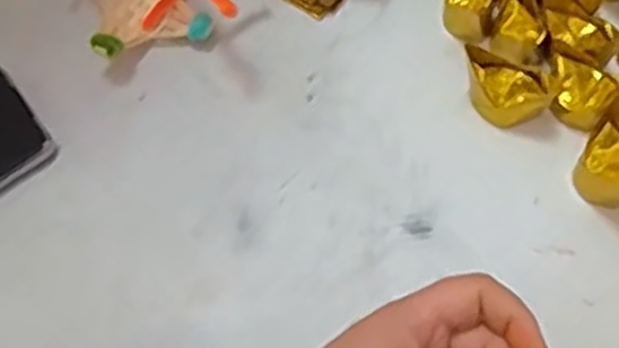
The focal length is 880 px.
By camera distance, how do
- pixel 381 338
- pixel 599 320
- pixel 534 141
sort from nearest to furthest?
pixel 381 338 < pixel 599 320 < pixel 534 141

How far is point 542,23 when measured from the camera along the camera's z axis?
535 millimetres

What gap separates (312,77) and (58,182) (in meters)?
0.169

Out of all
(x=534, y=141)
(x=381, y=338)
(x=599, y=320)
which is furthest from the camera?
(x=534, y=141)

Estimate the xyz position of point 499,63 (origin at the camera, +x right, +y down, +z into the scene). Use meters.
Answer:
(0.115, -0.067, 0.530)

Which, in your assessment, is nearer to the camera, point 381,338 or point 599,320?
point 381,338

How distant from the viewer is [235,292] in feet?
1.646

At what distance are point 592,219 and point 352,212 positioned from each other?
139mm

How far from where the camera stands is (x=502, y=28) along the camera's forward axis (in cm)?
54.0

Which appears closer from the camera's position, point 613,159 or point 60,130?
point 613,159

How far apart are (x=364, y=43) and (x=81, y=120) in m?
0.184

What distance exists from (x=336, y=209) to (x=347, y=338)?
125 millimetres

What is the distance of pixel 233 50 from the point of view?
578mm

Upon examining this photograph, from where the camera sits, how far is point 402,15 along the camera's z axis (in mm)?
572

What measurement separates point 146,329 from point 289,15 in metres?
0.223

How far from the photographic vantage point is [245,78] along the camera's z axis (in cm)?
56.8

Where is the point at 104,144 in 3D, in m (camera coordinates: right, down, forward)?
(-0.126, -0.018, 0.551)

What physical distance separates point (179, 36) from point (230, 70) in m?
0.043

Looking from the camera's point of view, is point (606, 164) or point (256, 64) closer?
point (606, 164)

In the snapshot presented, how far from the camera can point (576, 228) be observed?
501 millimetres

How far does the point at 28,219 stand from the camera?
53.3 centimetres

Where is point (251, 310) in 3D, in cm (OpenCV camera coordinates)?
(-3.2, 7.7, 49.7)

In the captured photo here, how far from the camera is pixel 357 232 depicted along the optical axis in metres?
0.514
